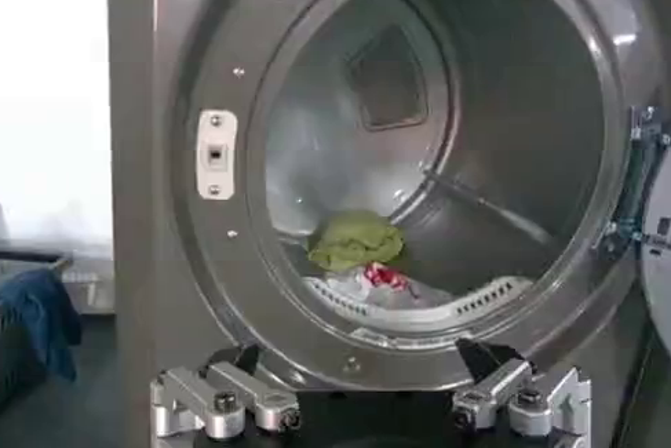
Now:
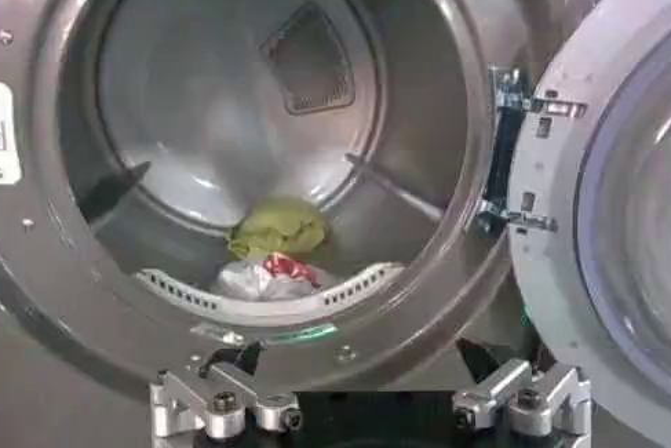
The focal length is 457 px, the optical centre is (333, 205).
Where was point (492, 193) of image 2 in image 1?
[622, 216]
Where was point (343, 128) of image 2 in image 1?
[414, 146]
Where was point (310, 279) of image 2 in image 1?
[409, 289]
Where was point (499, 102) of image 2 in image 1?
[634, 135]
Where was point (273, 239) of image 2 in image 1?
[354, 249]
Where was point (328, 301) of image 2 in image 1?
[461, 310]
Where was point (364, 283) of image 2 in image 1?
[492, 294]
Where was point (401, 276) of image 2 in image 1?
[531, 289]
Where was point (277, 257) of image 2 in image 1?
[376, 267]
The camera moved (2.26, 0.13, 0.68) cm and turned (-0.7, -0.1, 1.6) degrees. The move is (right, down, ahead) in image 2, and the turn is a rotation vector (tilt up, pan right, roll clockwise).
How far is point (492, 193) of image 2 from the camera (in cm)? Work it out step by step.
Match in image 1: (622, 216)
Lens distortion: small
Without the rotation = (622, 216) rotated by (0.7, 0.1, -1.6) degrees = (623, 202)
Parallax in x = 623 - 492 = 131 px
Pixels from centre = 623 - 333 = 290 px
Depth = (focal length × move right - pixels from centre × move ahead) / parallax = (457 × 2.26 - 290 × 0.68) / 131 = (1032.82 - 197.2) / 131 = 835.62 / 131 = 6.4 cm
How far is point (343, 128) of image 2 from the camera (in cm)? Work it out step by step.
Match in image 1: (414, 146)
Lens distortion: small
Without the rotation = (414, 146) rotated by (0.7, 0.1, -1.6) degrees = (413, 138)
Parallax in x = 413 - 343 = 70 px
Pixels from centre = 413 - 333 = 80 px
Depth = (focal length × move right - pixels from centre × move ahead) / parallax = (457 × 2.26 - 80 × 0.68) / 70 = (1032.82 - 54.4) / 70 = 978.42 / 70 = 14.0 cm
